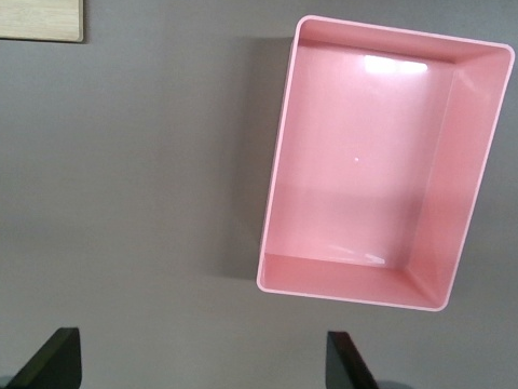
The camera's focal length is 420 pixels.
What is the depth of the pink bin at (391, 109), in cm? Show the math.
True size ~ 24.9 cm
Edges: (276, 151), (479, 182)
Apparent size = sqrt((479 - 276)**2 + (182 - 151)**2) = 205 px
Depth = focal length * true size / apparent size = 420 * 24.9 / 205 = 51.0 cm
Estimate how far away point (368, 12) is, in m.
0.53
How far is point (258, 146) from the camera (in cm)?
56.7
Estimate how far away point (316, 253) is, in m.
0.60
